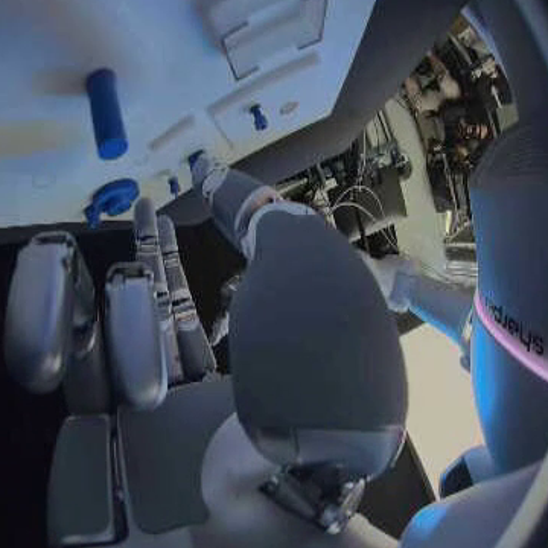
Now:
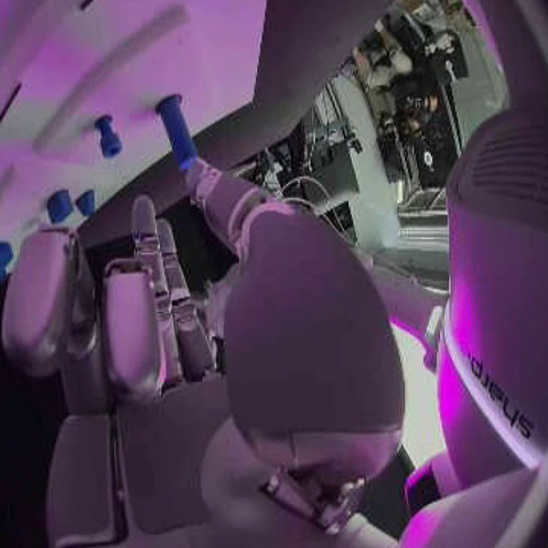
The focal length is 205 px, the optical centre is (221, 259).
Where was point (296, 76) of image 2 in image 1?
[359, 100]
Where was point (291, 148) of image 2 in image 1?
[346, 166]
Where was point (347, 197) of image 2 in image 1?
[395, 220]
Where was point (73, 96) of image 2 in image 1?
[248, 85]
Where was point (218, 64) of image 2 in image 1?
[318, 87]
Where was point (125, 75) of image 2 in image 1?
[277, 82]
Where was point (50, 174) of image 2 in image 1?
[203, 133]
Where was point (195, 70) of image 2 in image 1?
[306, 89]
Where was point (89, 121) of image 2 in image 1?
[246, 103]
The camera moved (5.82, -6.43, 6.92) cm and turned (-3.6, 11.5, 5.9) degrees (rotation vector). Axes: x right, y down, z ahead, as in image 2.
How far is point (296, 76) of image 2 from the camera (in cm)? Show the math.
In image 1: (359, 100)
Lens distortion: too large to triangulate
Depth: about 20.9 cm
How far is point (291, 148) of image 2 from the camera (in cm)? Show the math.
In image 1: (346, 166)
Lens distortion: too large to triangulate
Depth: about 64.0 cm
